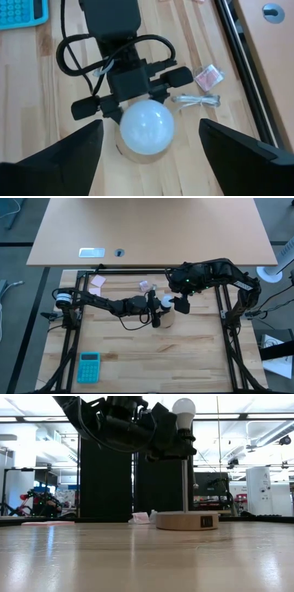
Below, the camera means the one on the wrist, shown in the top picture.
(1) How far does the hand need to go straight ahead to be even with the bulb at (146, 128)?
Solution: 7.4 cm
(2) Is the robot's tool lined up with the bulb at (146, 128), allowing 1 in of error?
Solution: nope
